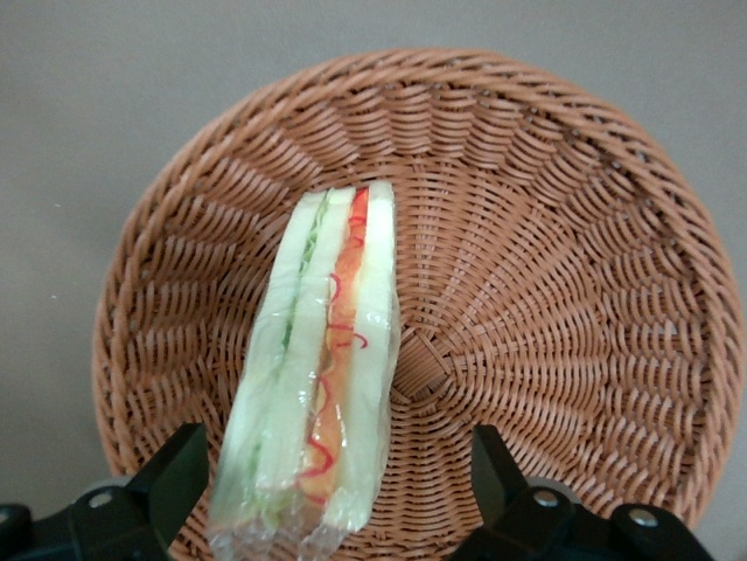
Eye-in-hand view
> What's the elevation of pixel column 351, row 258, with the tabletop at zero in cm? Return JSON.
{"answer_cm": 7.1}
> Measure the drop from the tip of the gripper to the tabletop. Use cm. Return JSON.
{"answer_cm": 9.7}
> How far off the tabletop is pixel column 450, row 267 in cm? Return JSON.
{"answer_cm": 1.8}
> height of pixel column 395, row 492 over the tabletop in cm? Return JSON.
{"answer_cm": 1.7}
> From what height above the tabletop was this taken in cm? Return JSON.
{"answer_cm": 25.2}
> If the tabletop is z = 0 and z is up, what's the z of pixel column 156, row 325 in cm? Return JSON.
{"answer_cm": 3.9}
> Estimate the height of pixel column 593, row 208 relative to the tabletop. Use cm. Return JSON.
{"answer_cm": 3.2}
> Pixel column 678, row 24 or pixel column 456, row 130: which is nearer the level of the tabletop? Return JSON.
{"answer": "pixel column 678, row 24"}
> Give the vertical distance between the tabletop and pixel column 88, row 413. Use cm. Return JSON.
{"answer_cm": 0.0}
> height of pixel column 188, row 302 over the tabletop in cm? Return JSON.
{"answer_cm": 2.5}
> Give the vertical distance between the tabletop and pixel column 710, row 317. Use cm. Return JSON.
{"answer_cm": 6.1}
